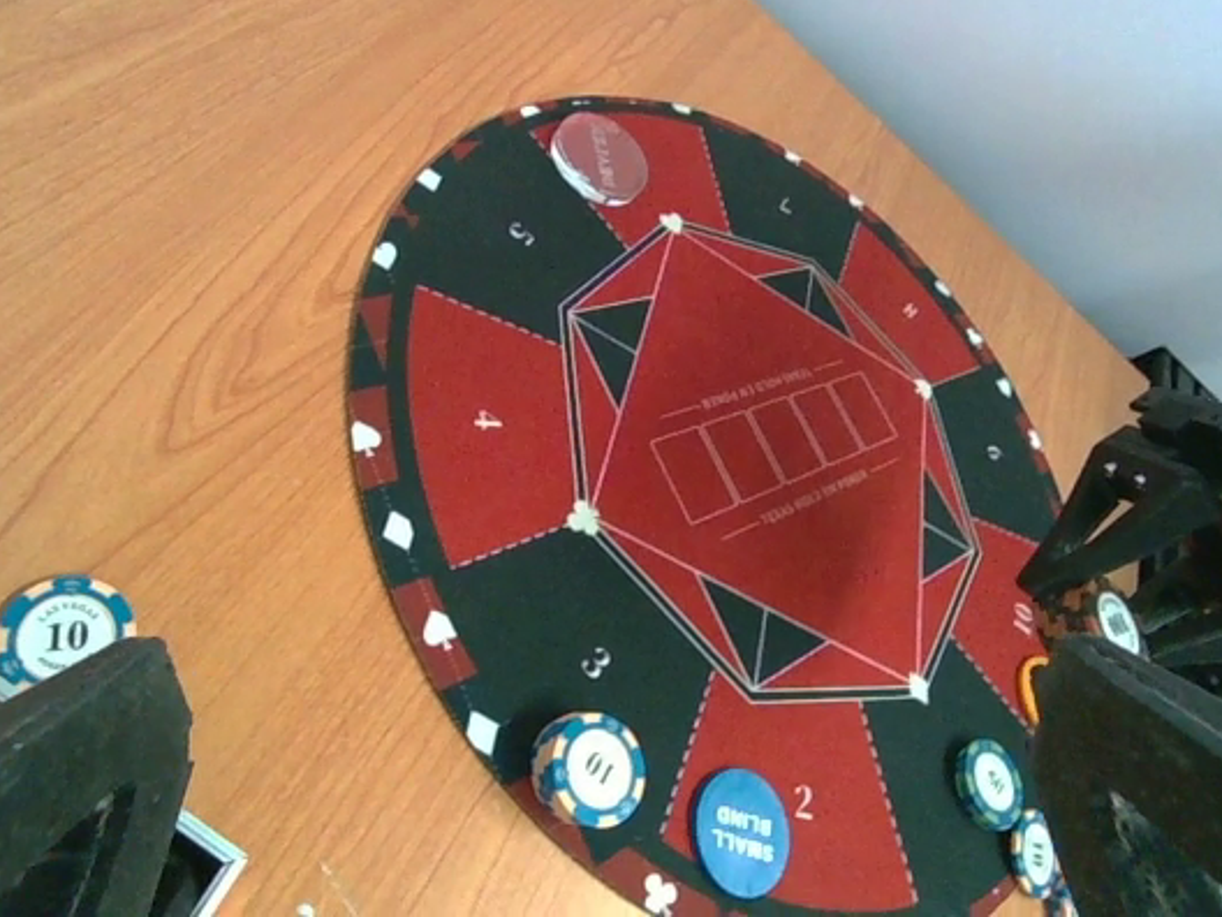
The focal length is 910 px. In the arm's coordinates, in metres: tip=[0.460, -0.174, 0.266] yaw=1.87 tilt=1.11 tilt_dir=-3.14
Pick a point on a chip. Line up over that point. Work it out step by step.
Chip: at (68, 617)
Spot straight below the gripper: (221, 866)
Offset right in the image ~ -0.059 m
Offset up in the image ~ 0.070 m
Image right, in the arm's axes = (cos(yaw), sin(yaw)) = (cos(1.87), sin(1.87)) = (-0.295, 0.956)
Image up, in the arm's axes = (-sin(yaw), cos(yaw)) = (-0.956, -0.295)
Move = offset right * image right + offset up * image up = -0.059 * (-0.295, 0.956) + 0.070 * (-0.956, -0.295) = (-0.050, -0.077) m
New position = tip + move = (0.460, -0.174) + (-0.050, -0.077) = (0.410, -0.251) m
Length of the move = sqrt((-0.050)**2 + (-0.077)**2) = 0.092 m
Lined up to begin with (within 0.02 m)? 0.092 >= 0.02, so no
